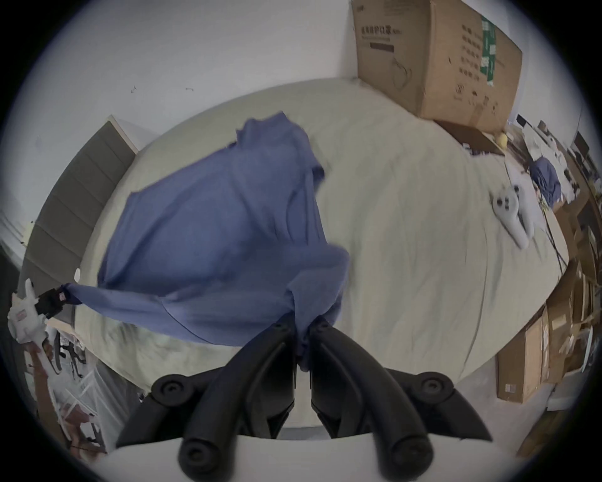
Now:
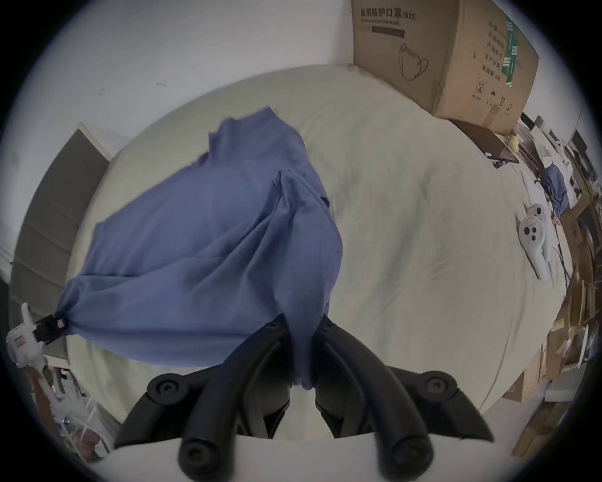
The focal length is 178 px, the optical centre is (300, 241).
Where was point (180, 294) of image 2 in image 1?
[208, 229]
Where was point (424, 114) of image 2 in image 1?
[409, 116]
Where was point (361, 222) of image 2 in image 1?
[340, 183]
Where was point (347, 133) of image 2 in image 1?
[339, 131]
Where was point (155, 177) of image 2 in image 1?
[190, 160]
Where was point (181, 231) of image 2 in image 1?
[213, 191]
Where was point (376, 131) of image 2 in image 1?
[362, 129]
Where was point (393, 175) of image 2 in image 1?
[369, 157]
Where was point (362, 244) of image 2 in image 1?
[339, 196]
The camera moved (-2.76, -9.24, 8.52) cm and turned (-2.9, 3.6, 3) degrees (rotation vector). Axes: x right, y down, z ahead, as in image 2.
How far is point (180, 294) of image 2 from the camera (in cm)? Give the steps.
In image 1: (208, 229)
Lens distortion: too large to triangulate
Depth ≈ 18.5 cm
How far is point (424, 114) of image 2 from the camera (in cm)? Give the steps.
In image 1: (409, 116)
Lens distortion: too large to triangulate
Depth ≈ 30.6 cm
